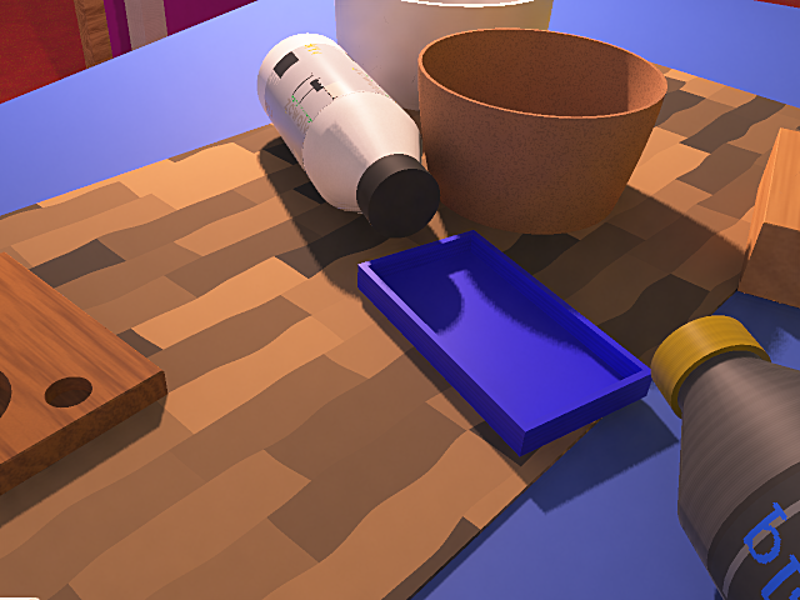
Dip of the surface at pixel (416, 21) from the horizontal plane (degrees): 89°
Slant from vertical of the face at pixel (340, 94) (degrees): 73°
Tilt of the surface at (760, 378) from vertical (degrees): 57°
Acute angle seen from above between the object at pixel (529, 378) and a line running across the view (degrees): 58°
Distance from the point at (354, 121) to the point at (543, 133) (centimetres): 7 cm
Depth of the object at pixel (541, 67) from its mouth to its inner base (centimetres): 5 cm
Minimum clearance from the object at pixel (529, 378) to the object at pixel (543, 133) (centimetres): 2 cm
